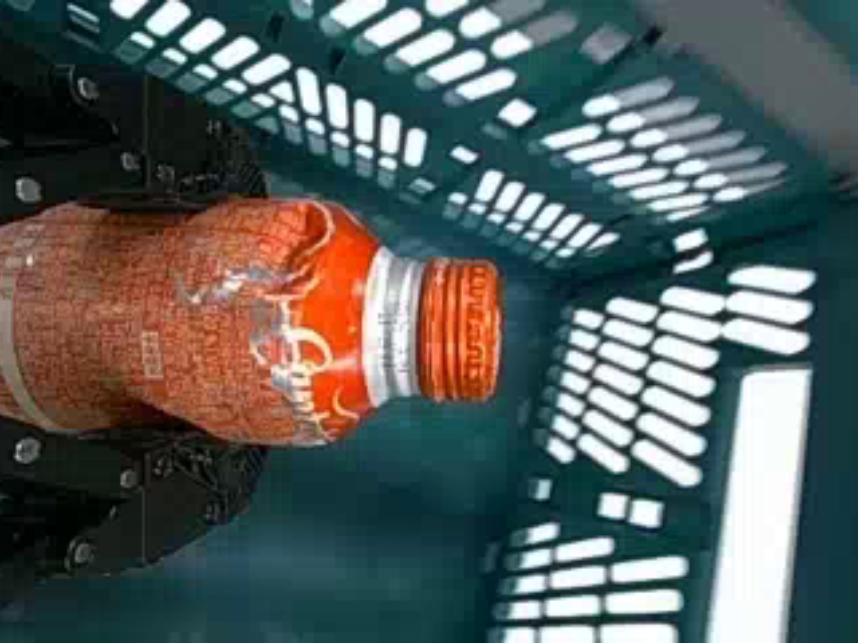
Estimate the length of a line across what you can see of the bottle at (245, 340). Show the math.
Physical size ≈ 6.1 cm
Endpoints: (245, 199), (245, 443)
Apparent size = 443 − 199 = 244 px
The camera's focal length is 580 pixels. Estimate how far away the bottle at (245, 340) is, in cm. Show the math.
Depth = focal length × physical size / apparent size = 580 × 6.1 / 244 = 14.5 cm
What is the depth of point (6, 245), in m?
0.15
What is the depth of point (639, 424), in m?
0.30
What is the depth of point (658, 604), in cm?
25.2
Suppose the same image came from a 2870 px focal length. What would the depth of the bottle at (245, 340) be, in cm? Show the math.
Depth = focal length × physical size / apparent size = 2870 × 6.1 / 244 = 71.8 cm
